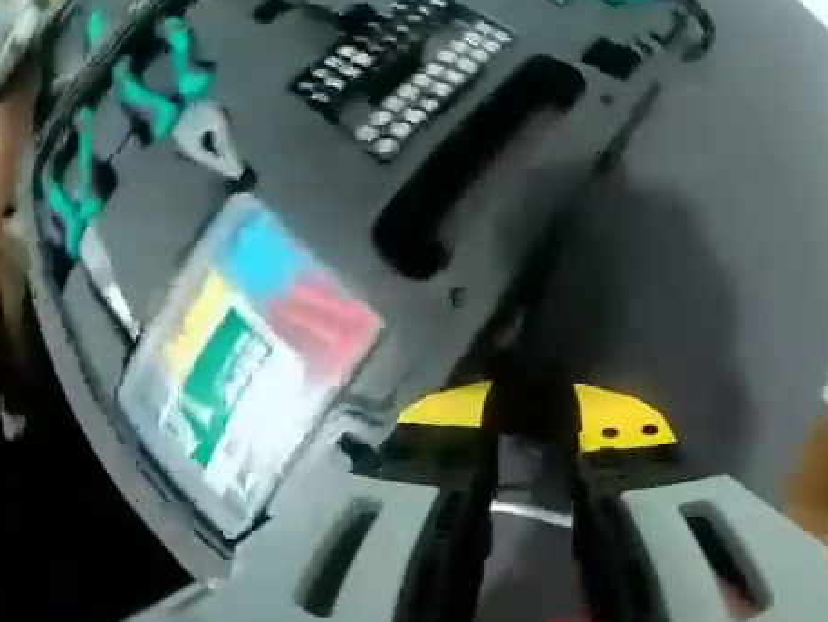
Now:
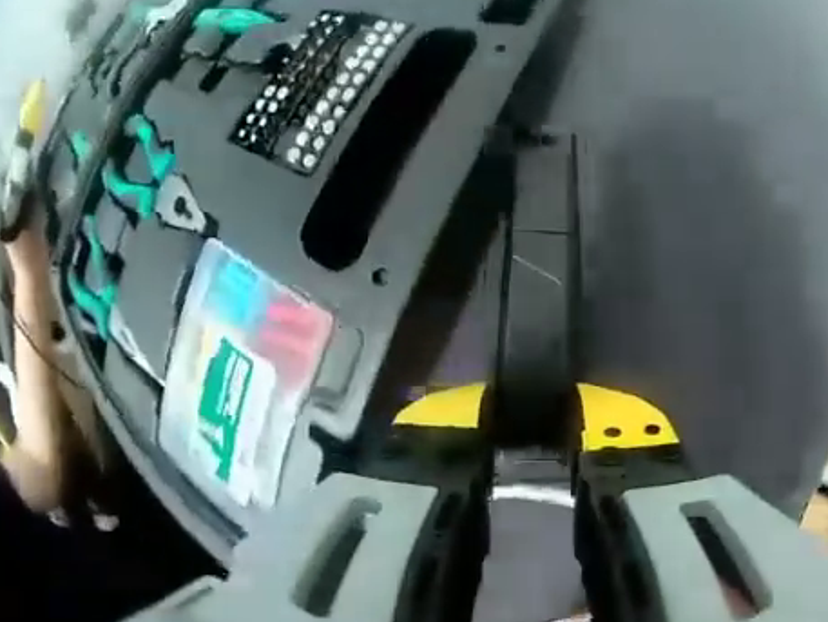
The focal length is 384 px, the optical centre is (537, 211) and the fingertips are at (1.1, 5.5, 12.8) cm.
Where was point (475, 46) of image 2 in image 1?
[584, 88]
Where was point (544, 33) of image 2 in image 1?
[642, 96]
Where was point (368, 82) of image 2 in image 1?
[468, 84]
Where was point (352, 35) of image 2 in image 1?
[446, 24]
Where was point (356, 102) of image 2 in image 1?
[452, 101]
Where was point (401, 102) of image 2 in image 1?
[494, 118]
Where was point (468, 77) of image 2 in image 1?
[575, 118]
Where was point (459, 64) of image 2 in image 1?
[561, 99]
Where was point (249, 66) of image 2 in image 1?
[319, 12]
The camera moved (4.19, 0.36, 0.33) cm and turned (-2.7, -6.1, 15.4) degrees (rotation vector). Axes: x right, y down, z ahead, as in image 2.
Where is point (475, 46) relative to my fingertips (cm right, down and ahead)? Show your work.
Same point in image 1: (584, 88)
Lens distortion: small
Corrected for the turn = (584, 88) rotated by (2.7, 6.1, -15.4) degrees = (589, 52)
Parallax in x = 589 − 475 = 114 px
Pixels from centre = 589 − 537 = 52 px
Depth = (focal length × move right − pixels from centre × move ahead) ÷ parallax = (384 × 4.19 − 52 × 0.33) ÷ 114 = (1608.96 − 17.16) ÷ 114 = 1591.8 ÷ 114 = 14.0 cm
Right of the camera ≈ -2.4 cm
Down from the camera ≈ -6.5 cm
Offset = (right, down, depth) − fingertips = (-2.4, -6.5, 14.0) − (1.1, 5.5, 12.8) = (-3.5, -12.0, 1.2) cm
Between the fingers? no
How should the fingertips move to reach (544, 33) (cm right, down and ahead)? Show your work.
Same point in image 1: (642, 96)
Lens distortion: small
Corrected for the turn = (642, 96) rotated by (2.7, 6.1, -15.4) degrees = (650, 41)
Parallax in x = 650 − 544 = 106 px
Pixels from centre = 650 − 537 = 113 px
Depth = (focal length × move right − pixels from centre × move ahead) ÷ parallax = (384 × 4.19 − 113 × 0.33) ÷ 106 = (1608.96 − 37.29) ÷ 106 = 1571.67 ÷ 106 = 14.8 cm
Right of the camera ≈ 0.3 cm
Down from the camera ≈ -7.4 cm
Offset = (right, down, depth) − fingertips = (0.3, -7.4, 14.8) − (1.1, 5.5, 12.8) = (-0.8, -12.9, 2.0) cm
Between the fingers? no
